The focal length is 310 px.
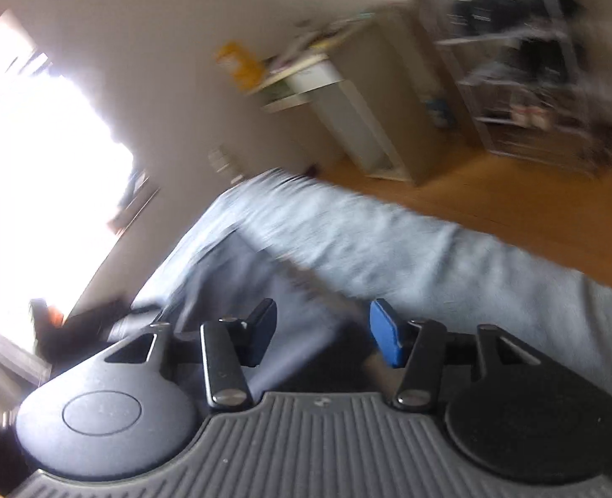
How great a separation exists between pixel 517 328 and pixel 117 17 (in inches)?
84.83

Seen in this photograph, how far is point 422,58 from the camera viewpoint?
3.353ft

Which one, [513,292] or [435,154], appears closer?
[513,292]

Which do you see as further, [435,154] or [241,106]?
[241,106]

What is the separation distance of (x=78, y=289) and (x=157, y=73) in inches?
52.90

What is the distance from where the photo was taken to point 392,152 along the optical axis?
3.897 ft

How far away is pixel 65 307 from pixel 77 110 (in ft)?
4.069

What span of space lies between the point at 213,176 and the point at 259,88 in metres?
0.563

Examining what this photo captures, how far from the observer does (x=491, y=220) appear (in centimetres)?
93.1

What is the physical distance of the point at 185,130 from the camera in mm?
1587

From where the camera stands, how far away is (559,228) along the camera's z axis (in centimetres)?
72.7

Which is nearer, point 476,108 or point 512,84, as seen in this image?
point 512,84

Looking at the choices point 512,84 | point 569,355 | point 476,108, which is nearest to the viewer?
point 569,355

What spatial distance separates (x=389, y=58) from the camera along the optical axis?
1034 millimetres

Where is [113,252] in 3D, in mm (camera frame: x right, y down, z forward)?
(-1132, 30, 1596)

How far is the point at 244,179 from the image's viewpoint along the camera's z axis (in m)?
1.111

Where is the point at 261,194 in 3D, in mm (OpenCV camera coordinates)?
(-117, -141, 813)

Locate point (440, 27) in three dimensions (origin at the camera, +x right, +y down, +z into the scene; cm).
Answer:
(46.4, -77.9, 82.5)

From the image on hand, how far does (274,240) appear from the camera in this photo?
584 mm

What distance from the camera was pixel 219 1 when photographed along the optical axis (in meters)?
1.389

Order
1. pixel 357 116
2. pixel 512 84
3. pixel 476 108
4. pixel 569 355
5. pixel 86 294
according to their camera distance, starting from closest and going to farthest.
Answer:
pixel 569 355 → pixel 512 84 → pixel 476 108 → pixel 357 116 → pixel 86 294

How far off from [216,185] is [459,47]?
142.4 centimetres

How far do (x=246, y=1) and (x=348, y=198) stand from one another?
171.6 centimetres
